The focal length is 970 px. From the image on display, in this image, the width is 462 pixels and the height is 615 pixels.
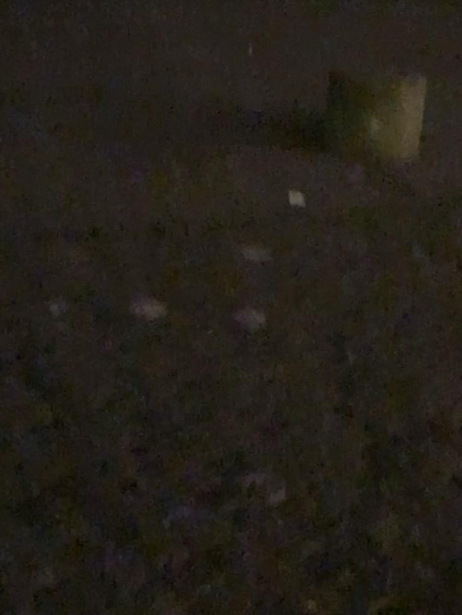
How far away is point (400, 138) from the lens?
4507mm

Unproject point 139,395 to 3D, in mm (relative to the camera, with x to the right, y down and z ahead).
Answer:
(-220, 208, 2409)

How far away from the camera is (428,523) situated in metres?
2.00

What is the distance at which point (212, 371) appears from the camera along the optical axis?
8.28 ft

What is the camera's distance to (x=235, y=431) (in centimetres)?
227

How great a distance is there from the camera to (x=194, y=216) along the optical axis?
3571mm

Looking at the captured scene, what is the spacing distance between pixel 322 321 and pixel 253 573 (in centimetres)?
109

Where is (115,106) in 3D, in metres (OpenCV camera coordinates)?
(-0.57, -1.00, 4.80)

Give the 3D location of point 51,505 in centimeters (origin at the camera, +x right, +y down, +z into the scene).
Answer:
(-35, 39, 201)

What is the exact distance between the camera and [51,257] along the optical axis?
315cm

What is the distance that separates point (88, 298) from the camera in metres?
2.89

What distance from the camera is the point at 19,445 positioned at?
2198 millimetres

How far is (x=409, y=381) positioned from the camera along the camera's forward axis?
2520 mm
